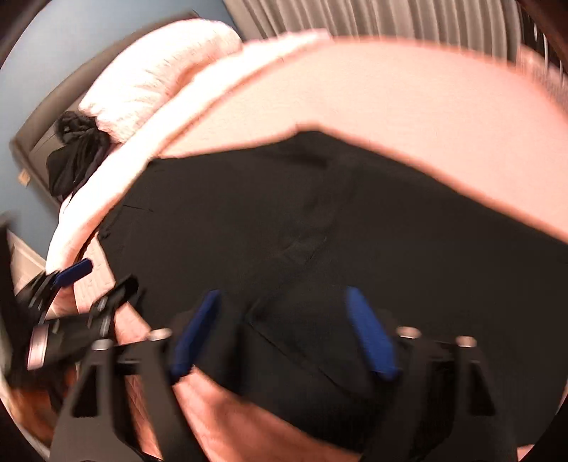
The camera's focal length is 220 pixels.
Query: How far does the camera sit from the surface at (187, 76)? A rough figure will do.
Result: roughly 67 cm
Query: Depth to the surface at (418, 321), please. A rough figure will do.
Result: roughly 13 cm
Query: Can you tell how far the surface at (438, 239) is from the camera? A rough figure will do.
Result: roughly 16 cm
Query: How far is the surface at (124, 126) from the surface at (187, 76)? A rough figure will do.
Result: roughly 35 cm
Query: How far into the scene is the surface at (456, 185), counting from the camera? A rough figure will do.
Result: roughly 18 cm
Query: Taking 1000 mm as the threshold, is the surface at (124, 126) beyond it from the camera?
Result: no
